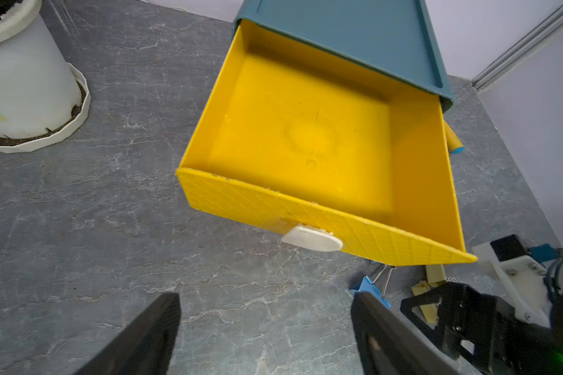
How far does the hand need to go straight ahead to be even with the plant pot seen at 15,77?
8.3in or so.
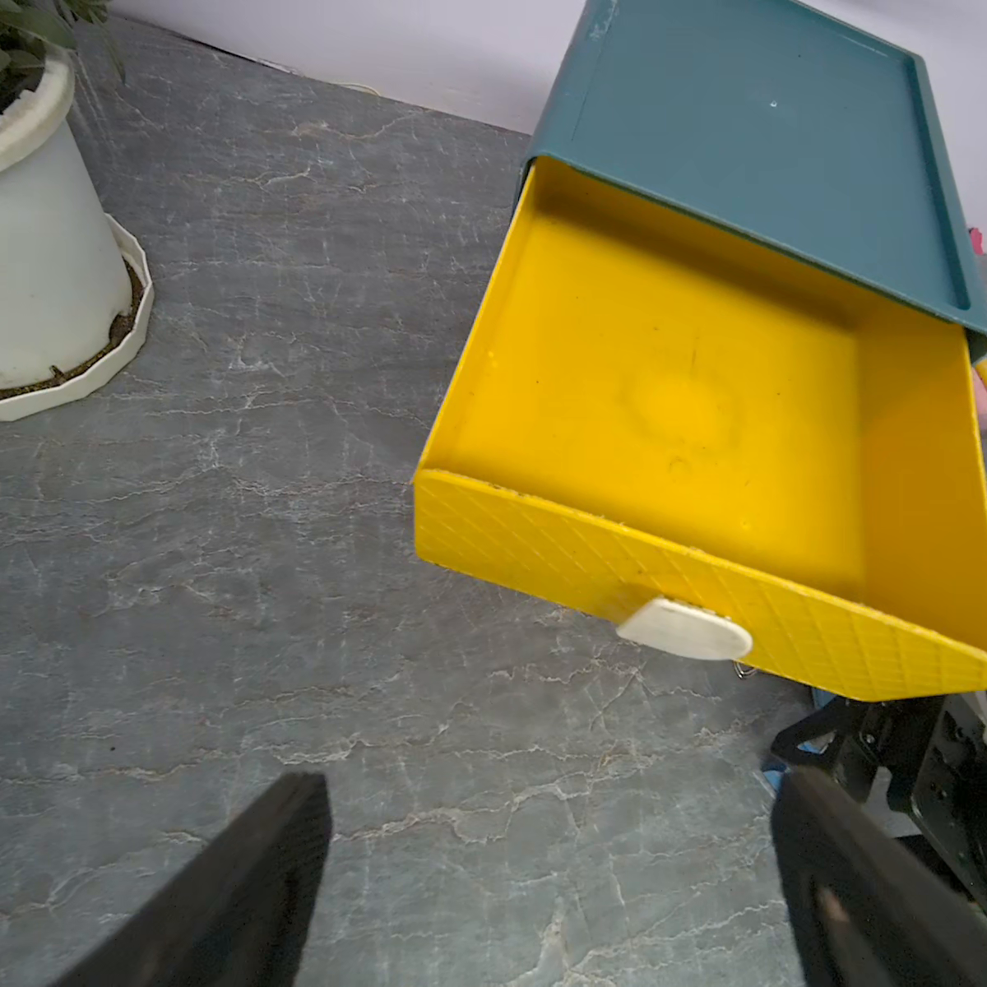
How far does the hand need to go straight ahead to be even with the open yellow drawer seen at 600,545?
2.6in or so.
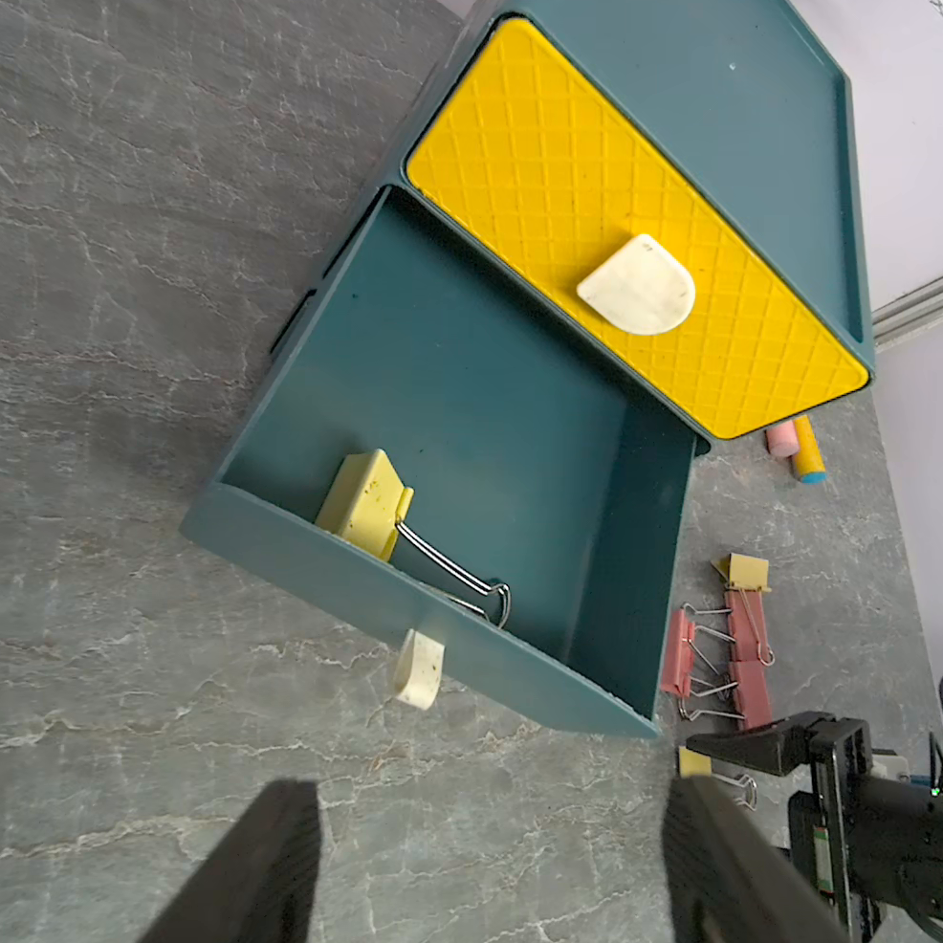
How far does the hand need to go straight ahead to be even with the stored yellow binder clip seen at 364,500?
6.1in or so.
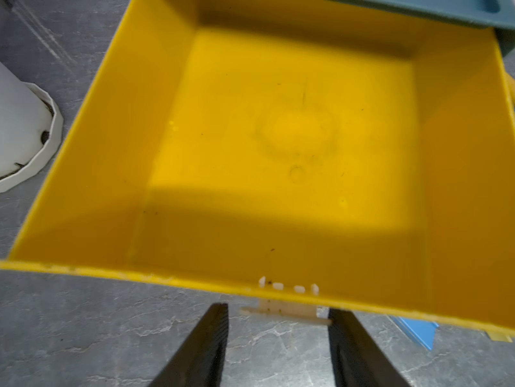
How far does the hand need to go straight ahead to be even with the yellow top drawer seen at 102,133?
1.3in or so.
